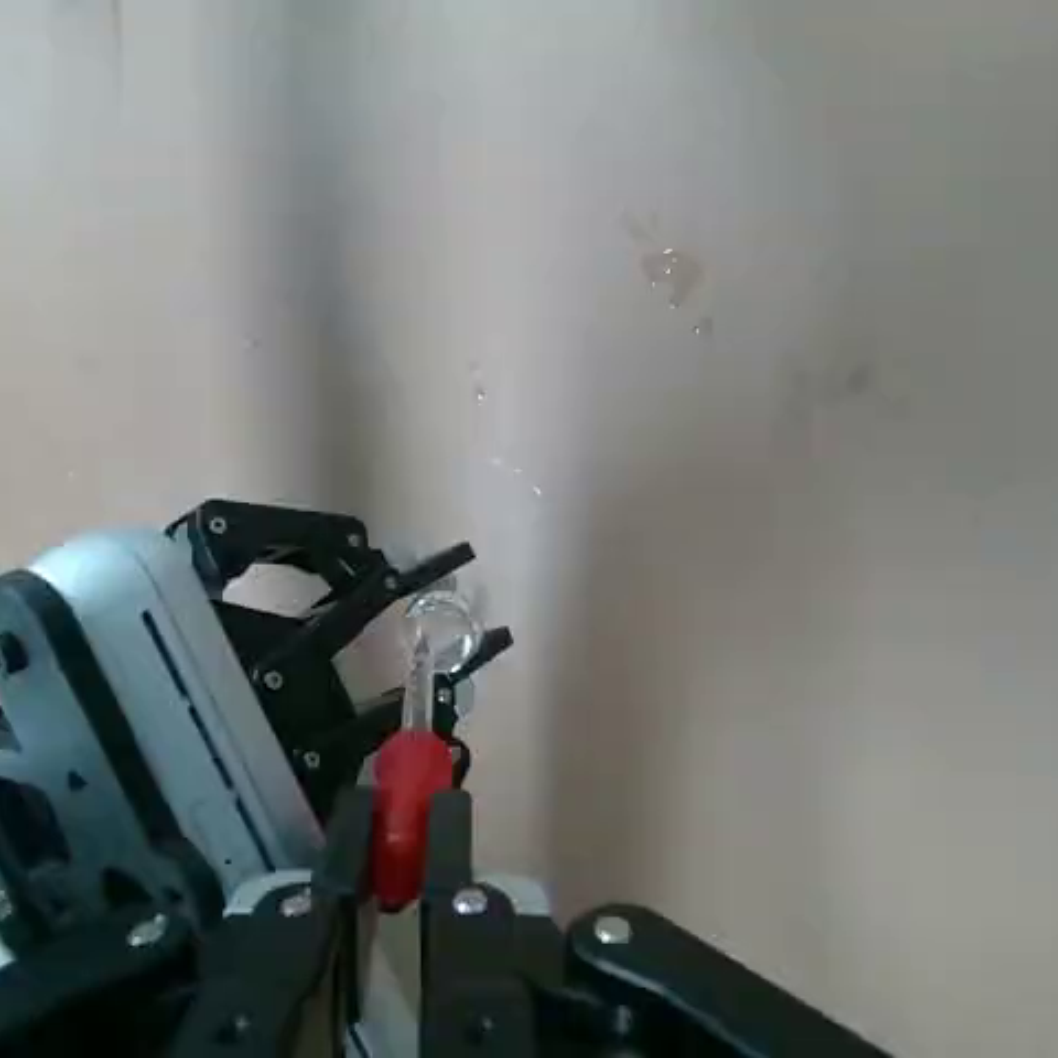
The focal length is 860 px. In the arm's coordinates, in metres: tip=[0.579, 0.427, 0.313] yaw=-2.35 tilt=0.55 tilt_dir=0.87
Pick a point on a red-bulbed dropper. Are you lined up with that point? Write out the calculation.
Red-bulbed dropper: pixel (411, 770)
Where the gripper would land: (768, 557)
Gap right in the picture ≈ 0.000 m
Gap up in the picture ≈ 0.011 m, after correcting for the viewing angle (in raw pixels, the point is below the landing spot)
Picture right, in the arm's axes = (cos(yaw), sin(yaw)) = (cos(-2.35), sin(-2.35)) = (-0.703, -0.711)
Picture up, in the arm's axes = (-sin(yaw), cos(yaw)) = (0.711, -0.703)
Move = gap right * picture right + gap up * picture up = 0.000 * (-0.703, -0.711) + 0.011 * (0.711, -0.703) = (0.008, -0.008) m
Goal = tip + move = (0.579, 0.427) + (0.008, -0.008) = (0.587, 0.419) m
Distance to move = sqrt(0.008^2 + (-0.008)^2) = 0.011 m
Lined up (within 0.02 m)? 0.011 < 0.02, so yes
